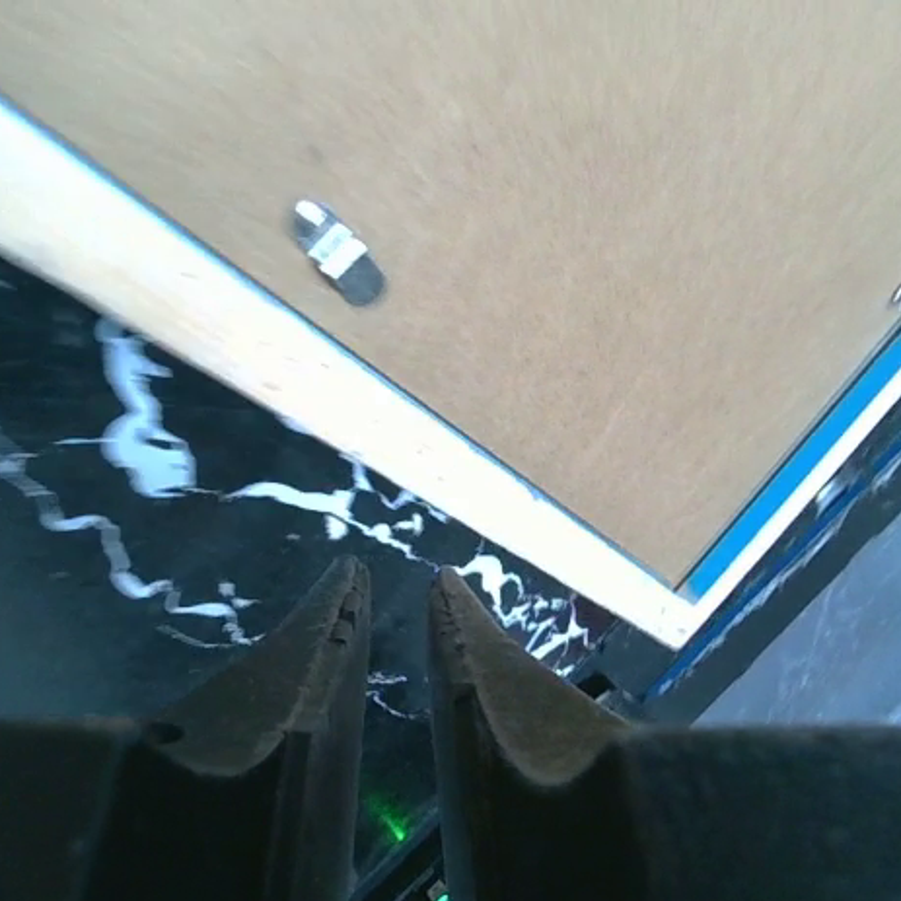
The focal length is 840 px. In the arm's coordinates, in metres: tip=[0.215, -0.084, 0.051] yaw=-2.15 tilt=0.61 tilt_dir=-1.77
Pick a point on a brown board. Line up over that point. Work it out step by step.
Brown board: at (648, 183)
Going straight down, the gripper lands at: (298, 468)
Offset right in the image ~ 0.076 m
Offset up in the image ~ 0.048 m
Image right, in the arm's axes = (cos(yaw), sin(yaw)) = (cos(-2.15), sin(-2.15)) = (-0.547, -0.837)
Image up, in the arm's axes = (-sin(yaw), cos(yaw)) = (0.837, -0.547)
Move = offset right * image right + offset up * image up = 0.076 * (-0.547, -0.837) + 0.048 * (0.837, -0.547) = (-0.001, -0.090) m
Goal = tip + move = (0.215, -0.084) + (-0.001, -0.090) = (0.214, -0.174) m
Distance to move = sqrt((-0.001)**2 + (-0.090)**2) = 0.090 m
Lined up to begin with (within 0.02 m)? 0.090 >= 0.02, so no
